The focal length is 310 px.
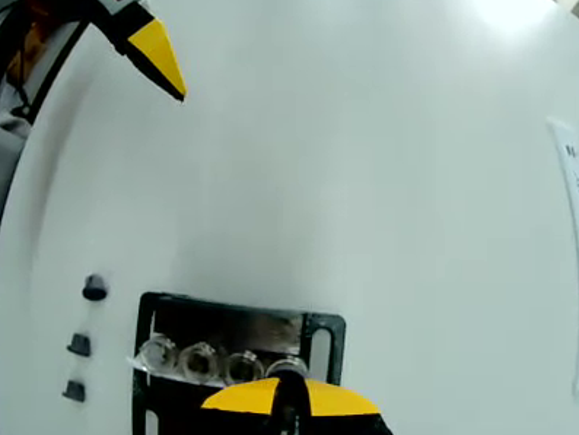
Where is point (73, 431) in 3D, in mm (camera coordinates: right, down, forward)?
(-172, 168, 156)

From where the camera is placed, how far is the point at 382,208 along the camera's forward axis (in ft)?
0.70

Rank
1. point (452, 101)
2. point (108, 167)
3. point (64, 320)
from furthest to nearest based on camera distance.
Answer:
point (452, 101)
point (108, 167)
point (64, 320)

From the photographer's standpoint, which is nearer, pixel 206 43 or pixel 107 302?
pixel 107 302

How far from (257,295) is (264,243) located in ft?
0.12

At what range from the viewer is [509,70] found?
0.27 metres

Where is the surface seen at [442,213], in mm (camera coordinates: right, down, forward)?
(115, -4, 213)

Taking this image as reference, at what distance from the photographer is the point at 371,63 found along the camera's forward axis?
0.26 metres

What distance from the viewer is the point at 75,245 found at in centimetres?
20.2

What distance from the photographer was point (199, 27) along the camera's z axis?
0.27m

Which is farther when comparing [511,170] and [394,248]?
[511,170]

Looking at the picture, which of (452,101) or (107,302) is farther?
(452,101)

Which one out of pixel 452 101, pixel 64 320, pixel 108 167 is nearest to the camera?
pixel 64 320

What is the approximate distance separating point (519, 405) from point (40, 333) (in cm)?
40.1

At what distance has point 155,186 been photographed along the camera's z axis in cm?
21.6

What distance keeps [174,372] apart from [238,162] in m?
0.15

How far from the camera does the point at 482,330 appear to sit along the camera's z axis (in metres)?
0.19

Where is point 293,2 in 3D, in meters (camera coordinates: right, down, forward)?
(0.006, -0.241, 0.285)

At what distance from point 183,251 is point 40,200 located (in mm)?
158

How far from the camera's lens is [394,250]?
204mm

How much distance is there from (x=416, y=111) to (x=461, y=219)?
9.9 centimetres

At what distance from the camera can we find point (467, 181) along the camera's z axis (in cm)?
22.1

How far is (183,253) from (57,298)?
118mm
